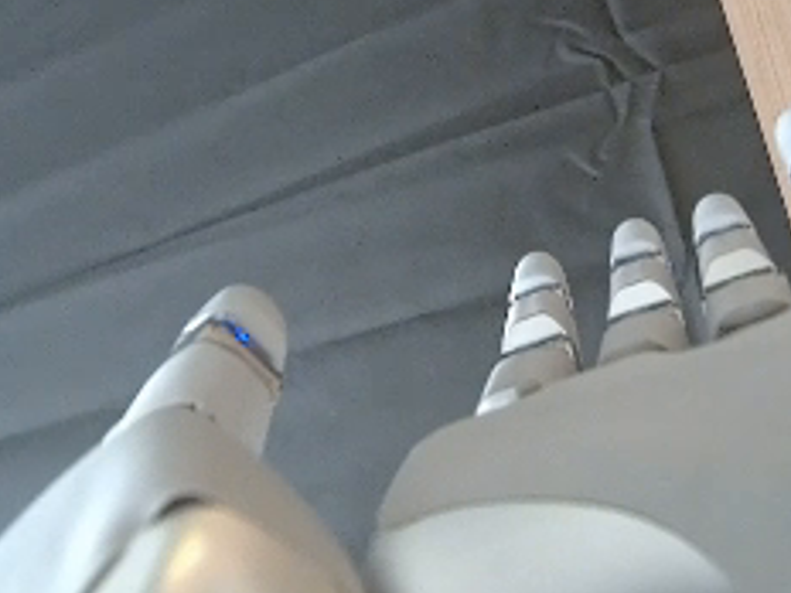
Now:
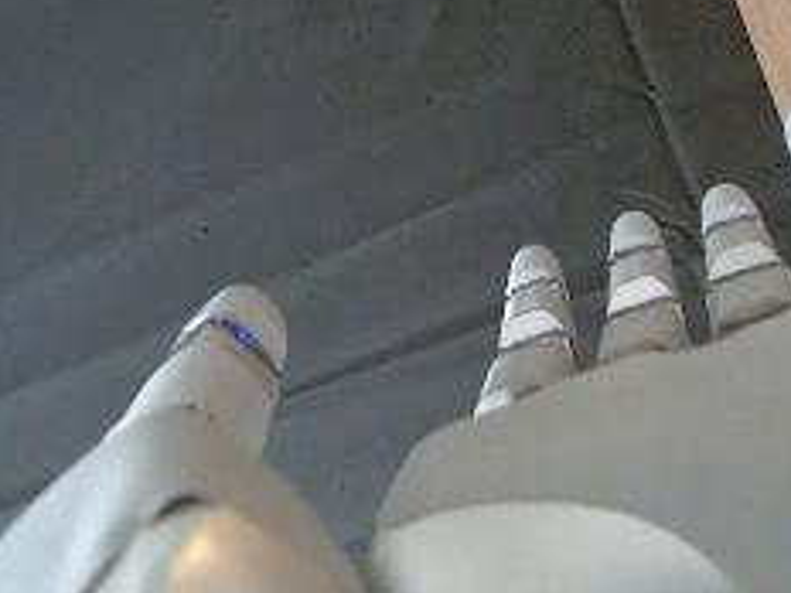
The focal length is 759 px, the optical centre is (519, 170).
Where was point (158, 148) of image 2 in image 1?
out of view
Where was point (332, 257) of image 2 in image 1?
[257, 87]
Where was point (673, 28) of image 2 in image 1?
out of view
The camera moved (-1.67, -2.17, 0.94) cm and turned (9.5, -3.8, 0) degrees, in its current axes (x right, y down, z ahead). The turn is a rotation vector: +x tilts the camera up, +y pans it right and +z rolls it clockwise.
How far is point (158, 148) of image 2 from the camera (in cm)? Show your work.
Match in image 1: out of view, so can't triangulate
Depth by eye ≈ 64.7 cm
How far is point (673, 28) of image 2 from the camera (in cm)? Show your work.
Match in image 1: out of view, so can't triangulate
Depth by eye ≈ 56.6 cm
